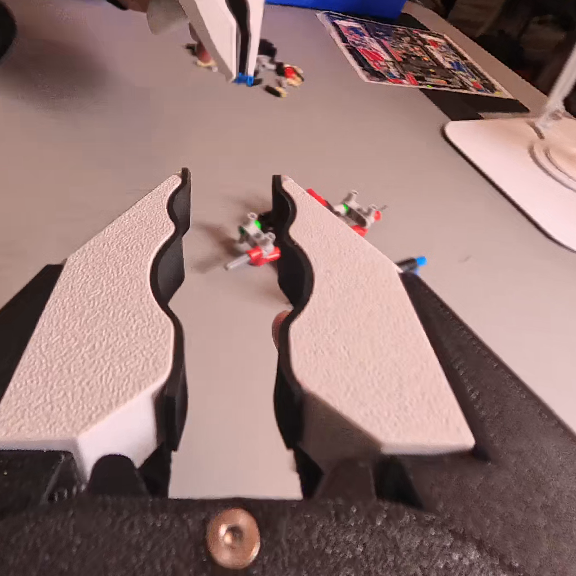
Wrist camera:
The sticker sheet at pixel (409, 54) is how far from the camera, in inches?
21.1 inches
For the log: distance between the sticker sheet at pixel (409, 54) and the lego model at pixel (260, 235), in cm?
41.4 centimetres
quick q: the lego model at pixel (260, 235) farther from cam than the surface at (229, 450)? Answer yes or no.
Yes
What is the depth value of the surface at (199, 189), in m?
0.288 metres
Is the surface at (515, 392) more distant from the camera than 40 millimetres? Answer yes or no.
Yes
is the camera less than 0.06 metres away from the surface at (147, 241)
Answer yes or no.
No
